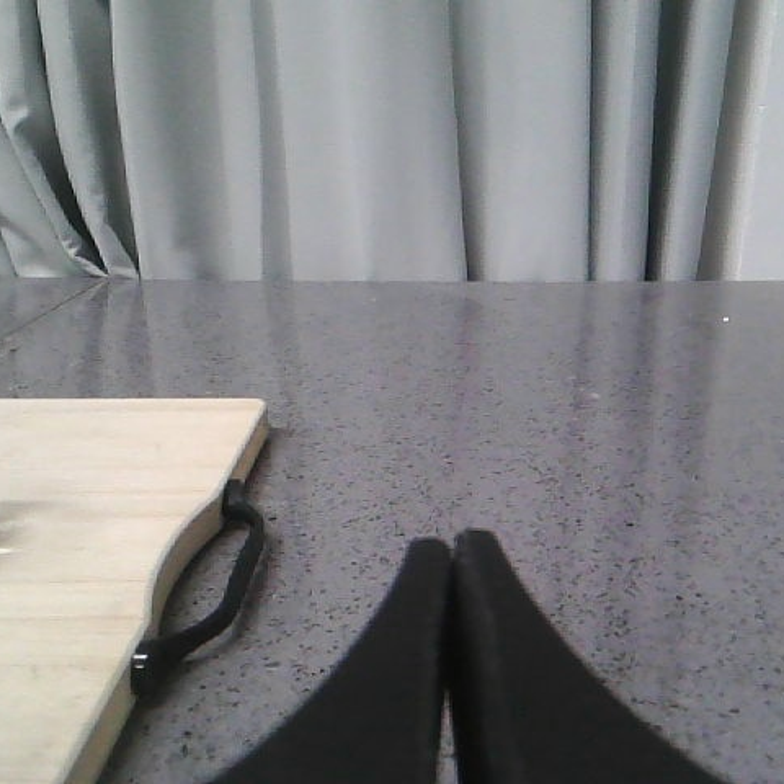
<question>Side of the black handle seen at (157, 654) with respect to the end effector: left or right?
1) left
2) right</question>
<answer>1)</answer>
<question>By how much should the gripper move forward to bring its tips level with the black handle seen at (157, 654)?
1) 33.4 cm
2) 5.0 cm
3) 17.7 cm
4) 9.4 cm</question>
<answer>4)</answer>
